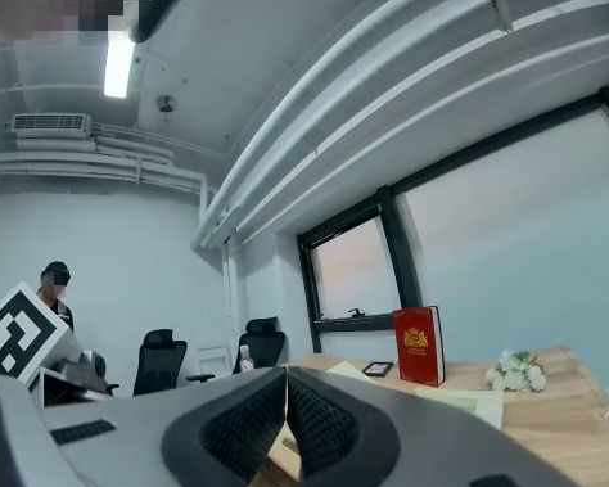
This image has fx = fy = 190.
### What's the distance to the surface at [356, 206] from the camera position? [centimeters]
The depth is 149.5 cm.

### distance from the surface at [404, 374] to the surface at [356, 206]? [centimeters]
About 118.1 cm.

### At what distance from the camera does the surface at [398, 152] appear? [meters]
Approximately 1.045 m.

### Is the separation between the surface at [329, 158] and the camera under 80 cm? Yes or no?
no

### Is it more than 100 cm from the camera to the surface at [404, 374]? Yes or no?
no

